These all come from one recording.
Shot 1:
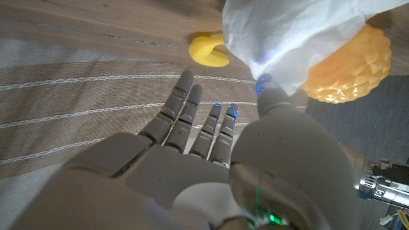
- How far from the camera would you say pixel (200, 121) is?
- 67.8 cm
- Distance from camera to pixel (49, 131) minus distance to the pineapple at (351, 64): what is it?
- 35.0 cm
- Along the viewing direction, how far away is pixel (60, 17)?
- 20.8 cm
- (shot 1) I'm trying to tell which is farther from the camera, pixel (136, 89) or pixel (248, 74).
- pixel (248, 74)
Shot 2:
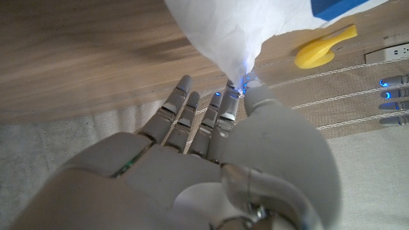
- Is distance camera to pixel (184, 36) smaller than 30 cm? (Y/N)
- Y
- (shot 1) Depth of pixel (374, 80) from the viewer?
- 15.2 cm
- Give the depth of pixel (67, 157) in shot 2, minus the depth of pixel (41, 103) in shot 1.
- 10.4 cm
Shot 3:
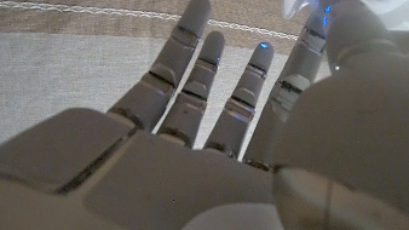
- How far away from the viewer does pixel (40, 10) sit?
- 57.9 cm
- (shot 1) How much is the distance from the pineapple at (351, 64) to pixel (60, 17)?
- 37.0 cm
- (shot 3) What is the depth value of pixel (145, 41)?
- 65.4 cm
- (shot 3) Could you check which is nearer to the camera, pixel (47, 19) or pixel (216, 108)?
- pixel (47, 19)
